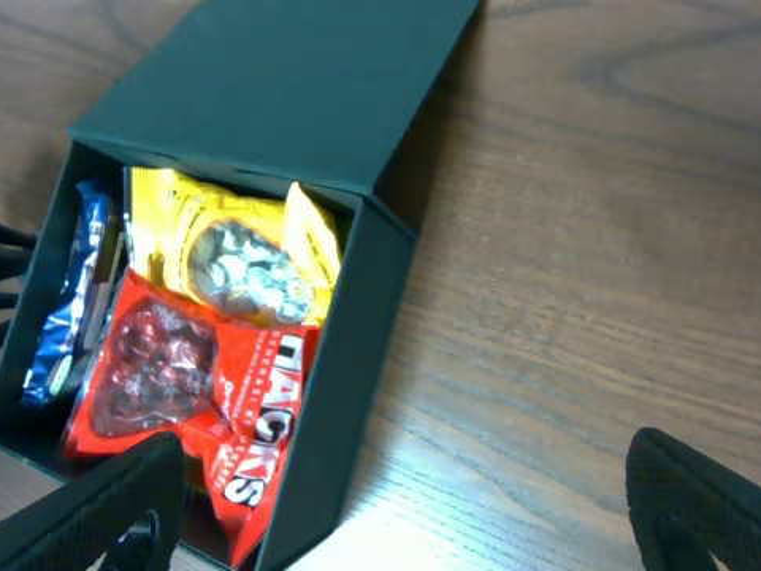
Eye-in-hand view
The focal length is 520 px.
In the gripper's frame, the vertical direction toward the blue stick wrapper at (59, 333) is down.
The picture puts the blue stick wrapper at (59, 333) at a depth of 297 mm.
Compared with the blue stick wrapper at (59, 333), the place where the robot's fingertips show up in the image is lower.
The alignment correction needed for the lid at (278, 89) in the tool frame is 70 mm to the left and 50 mm up.
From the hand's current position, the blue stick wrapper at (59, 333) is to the left.
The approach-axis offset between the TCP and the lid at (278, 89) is 240 mm.
